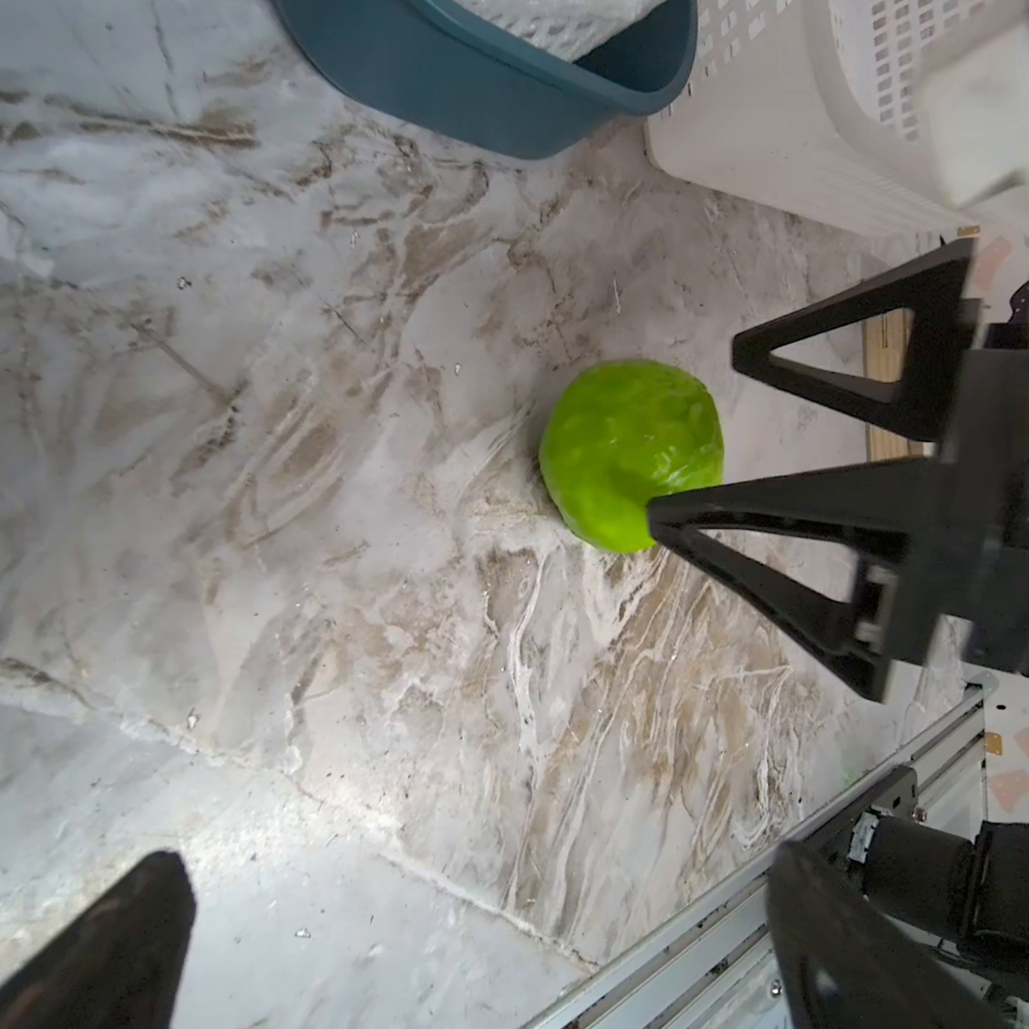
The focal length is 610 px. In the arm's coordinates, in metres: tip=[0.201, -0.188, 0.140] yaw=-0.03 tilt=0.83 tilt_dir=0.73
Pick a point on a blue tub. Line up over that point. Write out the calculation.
Blue tub: at (385, 36)
Where the gripper would land: (236, 723)
Error right in the picture ≈ 0.024 m
Error up in the picture ≈ 0.195 m
Picture right, in the arm's axes = (cos(yaw), sin(yaw)) = (cos(-0.03), sin(-0.03)) = (1.000, -0.030)
Picture up, in the arm's axes = (-sin(yaw), cos(yaw)) = (0.030, 1.000)
Move = error right * picture right + error up * picture up = 0.024 * (1.000, -0.030) + 0.195 * (0.030, 1.000) = (0.030, 0.194) m
New position = tip + move = (0.201, -0.188) + (0.030, 0.194) = (0.231, 0.006) m
Length of the move = sqrt(0.030^2 + 0.194^2) = 0.196 m
Already lined up (within 0.02 m)? 0.196 >= 0.02, so no
